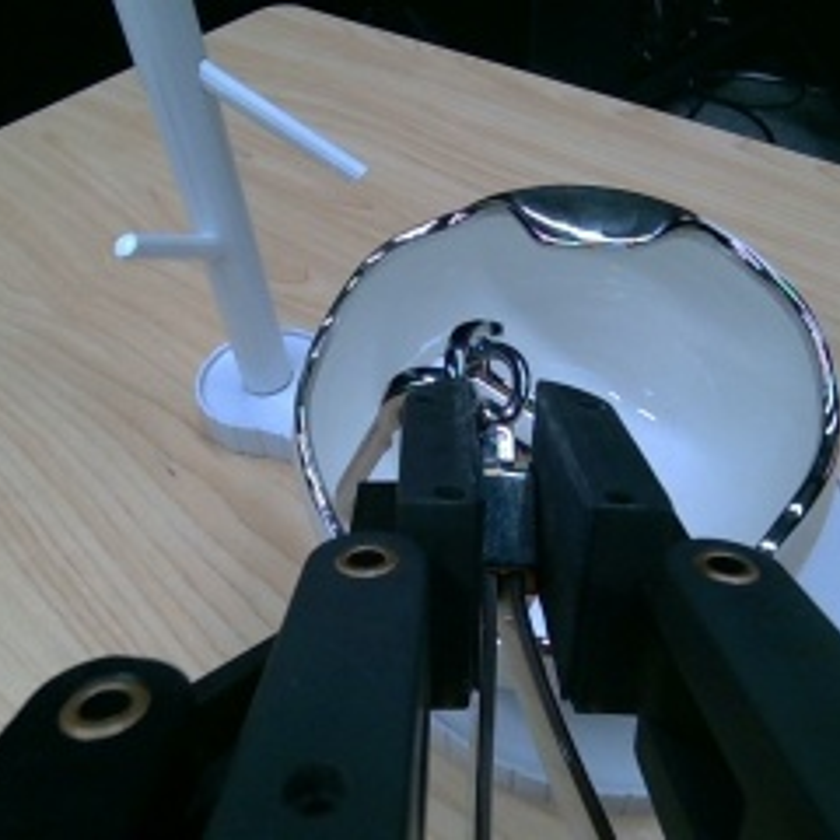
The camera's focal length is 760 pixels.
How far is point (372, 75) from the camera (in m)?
0.510
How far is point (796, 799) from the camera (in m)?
0.049
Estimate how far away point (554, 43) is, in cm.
156.6
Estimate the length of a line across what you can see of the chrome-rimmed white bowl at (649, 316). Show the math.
Physical size ≈ 12.9 cm
Edges: (313, 350), (833, 385)
Size in the image = sqrt((833 - 313)^2 + (385 - 350)^2) = 521 px
